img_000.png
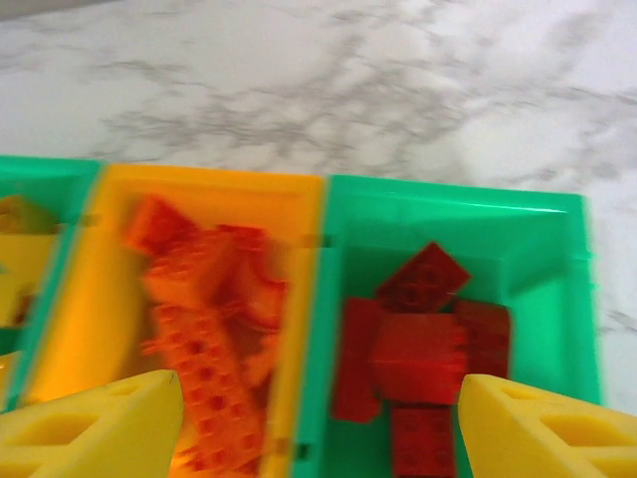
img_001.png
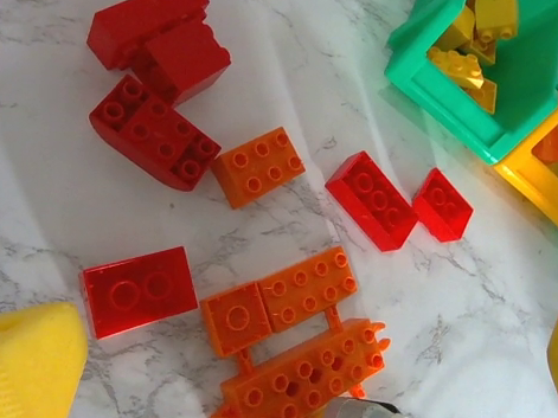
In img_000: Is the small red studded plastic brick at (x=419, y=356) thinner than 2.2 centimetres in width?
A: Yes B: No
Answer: B
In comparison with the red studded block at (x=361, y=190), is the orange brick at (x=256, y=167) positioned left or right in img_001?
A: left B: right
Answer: A
